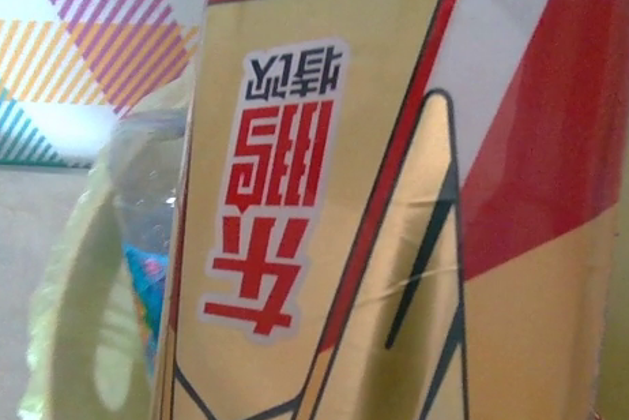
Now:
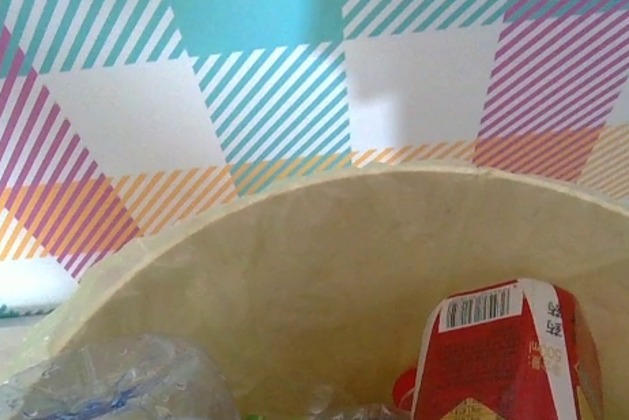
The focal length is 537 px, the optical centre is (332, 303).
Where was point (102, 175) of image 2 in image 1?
[174, 22]
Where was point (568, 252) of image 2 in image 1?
hidden
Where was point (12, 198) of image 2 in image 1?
[84, 34]
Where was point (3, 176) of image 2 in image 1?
[78, 9]
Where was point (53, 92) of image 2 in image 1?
out of view
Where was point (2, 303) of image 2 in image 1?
[53, 149]
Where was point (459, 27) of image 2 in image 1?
out of view
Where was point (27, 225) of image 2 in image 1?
[93, 67]
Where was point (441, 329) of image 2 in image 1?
hidden
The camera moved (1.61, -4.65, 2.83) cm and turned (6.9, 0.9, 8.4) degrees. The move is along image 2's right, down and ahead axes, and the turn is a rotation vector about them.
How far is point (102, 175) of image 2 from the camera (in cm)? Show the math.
Match in image 1: (174, 22)
Lens distortion: small
With the camera's turn undone = (174, 22) rotated by (-6.9, -0.9, -8.4) degrees = (140, 123)
Parallax in y = 123 - 175 = -52 px
Pixels from centre = 123 - 303 = -180 px
Depth = (focal length × move down - pixels from centre × move ahead) / parallax = (537 × (-4.65) - (-180) × 2.83) / (-52) = (-2497.05 - (-509.4)) / (-52) = -1987.65 / (-52) = 38.2 cm
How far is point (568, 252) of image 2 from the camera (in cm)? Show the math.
Match in image 1: hidden, so can't triangulate
Depth ≈ 19.2 cm
